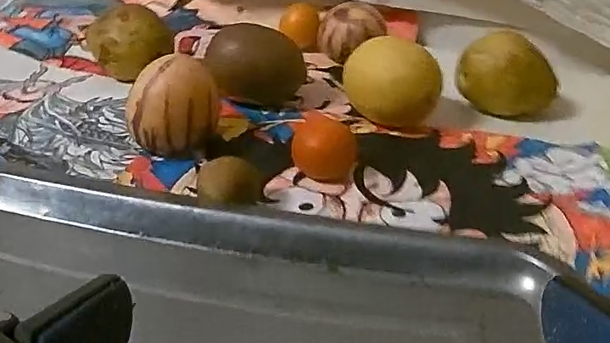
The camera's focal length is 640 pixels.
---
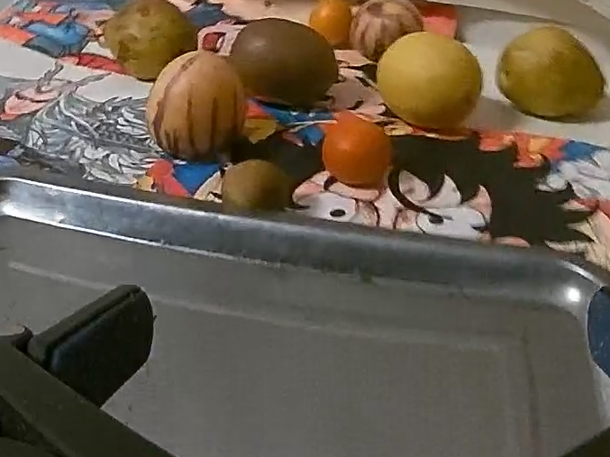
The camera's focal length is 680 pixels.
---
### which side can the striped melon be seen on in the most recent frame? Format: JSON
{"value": "left"}

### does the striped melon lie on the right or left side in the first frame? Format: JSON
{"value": "left"}

